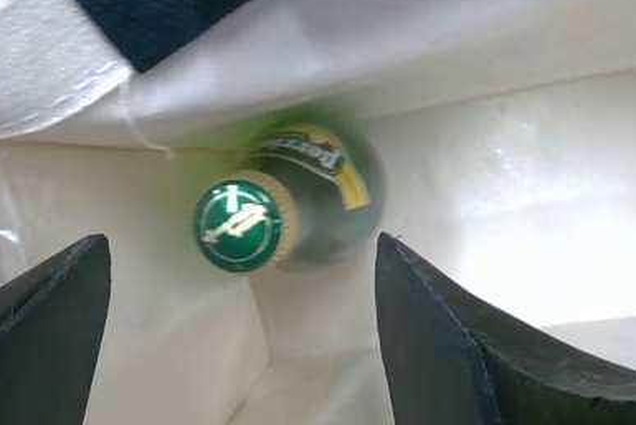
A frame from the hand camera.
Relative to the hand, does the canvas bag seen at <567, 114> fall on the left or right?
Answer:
right
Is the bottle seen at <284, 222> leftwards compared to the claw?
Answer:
nope
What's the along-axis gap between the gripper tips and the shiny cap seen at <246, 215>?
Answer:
approximately 2.1 cm
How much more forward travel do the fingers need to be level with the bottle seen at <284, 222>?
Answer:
approximately 2.1 cm
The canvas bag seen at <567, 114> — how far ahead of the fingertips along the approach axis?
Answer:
approximately 14.9 cm
